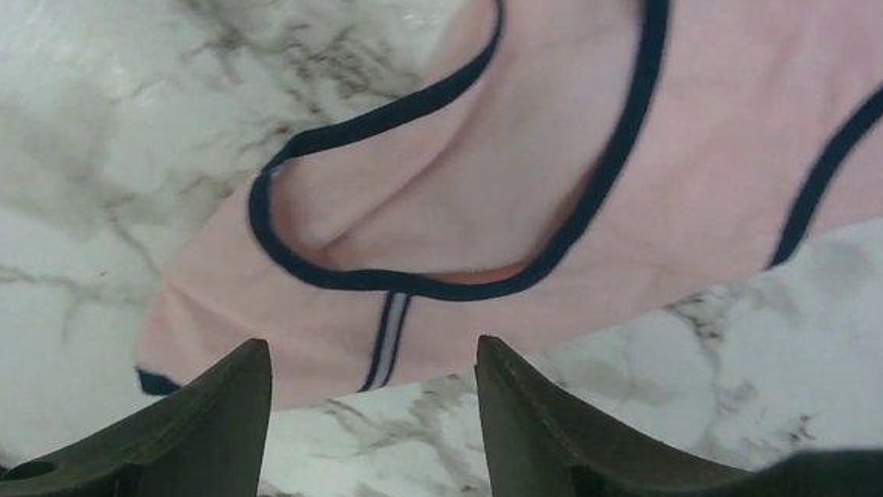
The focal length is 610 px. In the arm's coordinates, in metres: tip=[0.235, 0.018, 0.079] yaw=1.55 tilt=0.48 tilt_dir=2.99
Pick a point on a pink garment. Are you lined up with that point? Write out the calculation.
Pink garment: pixel (635, 148)
Going straight down, the gripper lands at: (365, 266)
Gap right in the image ≈ 0.088 m
Gap up in the image ≈ 0.035 m
Image right, in the arm's axes = (cos(yaw), sin(yaw)) = (cos(1.55), sin(1.55)) = (0.021, 1.000)
Image up, in the arm's axes = (-sin(yaw), cos(yaw)) = (-1.000, 0.021)
Move = gap right × image right + gap up × image up = 0.088 × (0.021, 1.000) + 0.035 × (-1.000, 0.021) = (-0.033, 0.089) m
Target = tip + move = (0.235, 0.018) + (-0.033, 0.089) = (0.202, 0.107) m
Distance to move = √((-0.033)² + 0.089²) = 0.095 m
Lined up (within 0.02 m)? 0.095 ≥ 0.02, so no
